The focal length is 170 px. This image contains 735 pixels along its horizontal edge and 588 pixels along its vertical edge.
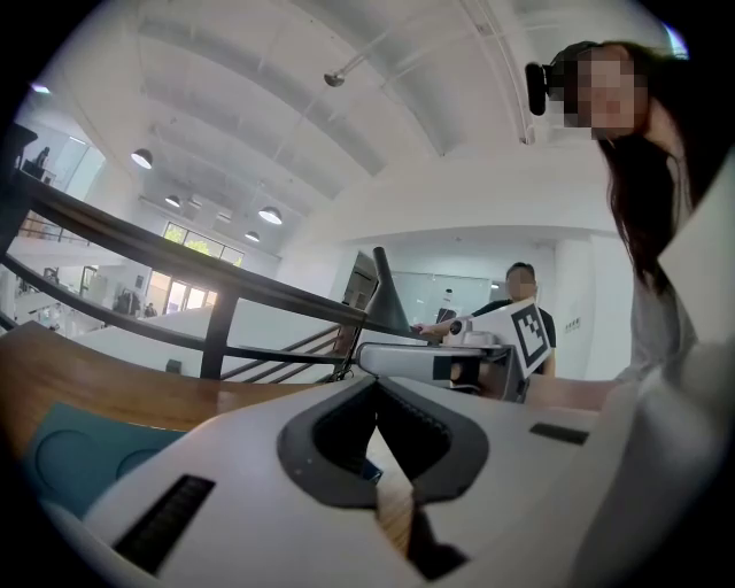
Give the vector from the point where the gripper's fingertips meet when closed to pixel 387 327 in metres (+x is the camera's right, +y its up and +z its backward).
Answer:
(0.038, -0.035, -0.340)

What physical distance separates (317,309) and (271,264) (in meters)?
5.863

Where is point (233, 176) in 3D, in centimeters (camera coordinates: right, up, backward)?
(-341.9, 297.1, -317.9)

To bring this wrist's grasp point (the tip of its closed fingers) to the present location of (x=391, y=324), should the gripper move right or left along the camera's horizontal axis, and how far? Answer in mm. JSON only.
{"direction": "right", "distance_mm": 47}

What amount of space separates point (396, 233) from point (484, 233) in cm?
111.3

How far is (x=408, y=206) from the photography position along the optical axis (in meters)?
2.278

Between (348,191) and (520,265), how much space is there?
3.734 m

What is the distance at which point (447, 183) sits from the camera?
1947mm

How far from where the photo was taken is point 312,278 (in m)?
3.736

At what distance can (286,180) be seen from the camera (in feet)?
11.159

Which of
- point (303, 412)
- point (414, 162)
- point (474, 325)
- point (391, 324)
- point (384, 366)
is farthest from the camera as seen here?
point (414, 162)

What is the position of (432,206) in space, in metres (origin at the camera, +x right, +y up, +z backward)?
(0.792, 1.129, -2.005)

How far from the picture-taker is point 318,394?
8.2cm

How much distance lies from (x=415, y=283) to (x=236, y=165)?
16.695 feet

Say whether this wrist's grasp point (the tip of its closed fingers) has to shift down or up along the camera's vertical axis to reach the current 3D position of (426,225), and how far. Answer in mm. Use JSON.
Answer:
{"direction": "up", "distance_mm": 896}

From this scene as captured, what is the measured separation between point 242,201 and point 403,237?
4.924 m

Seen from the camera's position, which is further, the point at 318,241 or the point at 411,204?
the point at 318,241

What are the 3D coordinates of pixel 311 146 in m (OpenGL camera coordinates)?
(-1.098, 2.793, -2.592)

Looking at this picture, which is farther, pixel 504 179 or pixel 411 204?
pixel 411 204

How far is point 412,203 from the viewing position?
7.327 ft

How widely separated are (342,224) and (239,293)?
3.189 meters

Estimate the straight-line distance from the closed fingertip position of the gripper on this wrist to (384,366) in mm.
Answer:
12

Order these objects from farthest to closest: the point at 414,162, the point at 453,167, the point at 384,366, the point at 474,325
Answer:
the point at 414,162
the point at 453,167
the point at 474,325
the point at 384,366

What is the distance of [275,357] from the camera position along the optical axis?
51.2 cm

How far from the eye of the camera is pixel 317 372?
200.4 cm

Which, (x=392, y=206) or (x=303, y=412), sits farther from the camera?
(x=392, y=206)

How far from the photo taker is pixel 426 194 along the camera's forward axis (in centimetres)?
211.6
